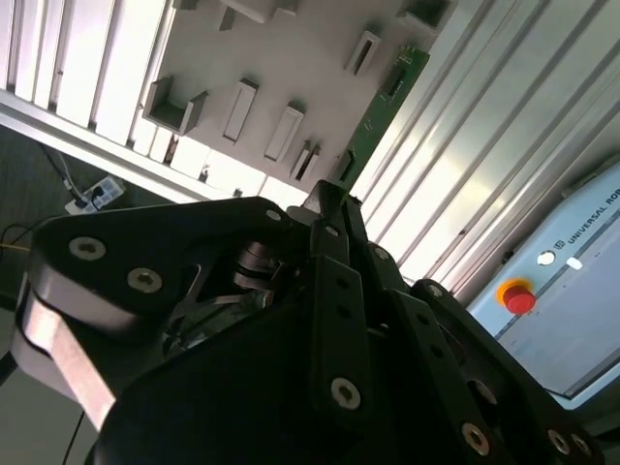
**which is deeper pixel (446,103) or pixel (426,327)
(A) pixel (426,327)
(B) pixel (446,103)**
B

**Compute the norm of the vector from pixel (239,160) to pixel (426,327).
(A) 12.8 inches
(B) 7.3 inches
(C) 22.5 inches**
A

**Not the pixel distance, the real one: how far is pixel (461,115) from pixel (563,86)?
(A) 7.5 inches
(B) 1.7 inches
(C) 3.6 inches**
C

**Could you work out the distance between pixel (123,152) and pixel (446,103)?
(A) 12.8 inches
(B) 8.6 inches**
A

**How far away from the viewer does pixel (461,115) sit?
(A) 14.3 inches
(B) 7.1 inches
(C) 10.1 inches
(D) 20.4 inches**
A

